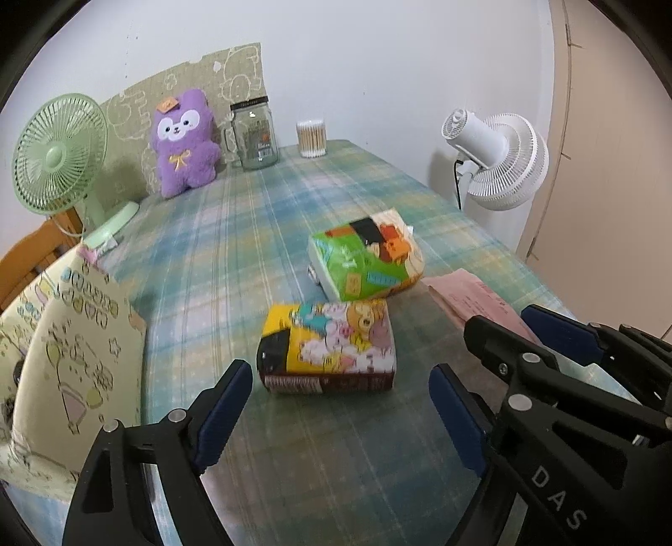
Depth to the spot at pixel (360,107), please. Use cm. 50.2
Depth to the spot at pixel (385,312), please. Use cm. 14.5
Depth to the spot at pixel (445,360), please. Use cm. 14.8
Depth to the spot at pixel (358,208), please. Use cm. 28.1
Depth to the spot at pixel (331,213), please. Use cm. 27.8
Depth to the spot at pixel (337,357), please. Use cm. 12.8
